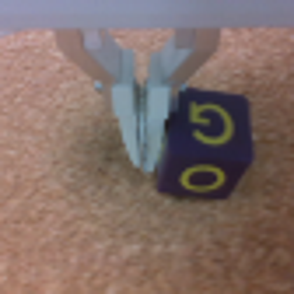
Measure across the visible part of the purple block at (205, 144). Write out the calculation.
True size ≈ 3.4 cm
Edge pixels: (170, 140), (249, 150)
Apparent size = √((249 − 170)² + (150 − 140)²) = 80 px
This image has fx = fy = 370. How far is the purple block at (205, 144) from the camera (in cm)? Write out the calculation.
Depth = focal length × true size / apparent size = 370 × 3.4 / 80 = 15.7 cm
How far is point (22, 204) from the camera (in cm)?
19.8
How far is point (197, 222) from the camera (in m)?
0.17
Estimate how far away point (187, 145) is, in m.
0.16
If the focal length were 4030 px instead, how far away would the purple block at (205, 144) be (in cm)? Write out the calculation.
Depth = focal length × true size / apparent size = 4030 × 3.4 / 80 = 171.3 cm
